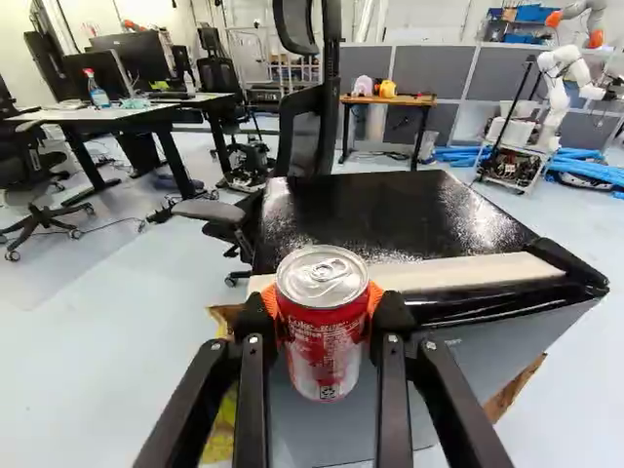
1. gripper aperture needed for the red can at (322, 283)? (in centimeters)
4.6 centimeters
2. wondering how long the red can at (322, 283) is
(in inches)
4.4 inches
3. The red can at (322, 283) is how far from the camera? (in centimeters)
13.2 centimeters
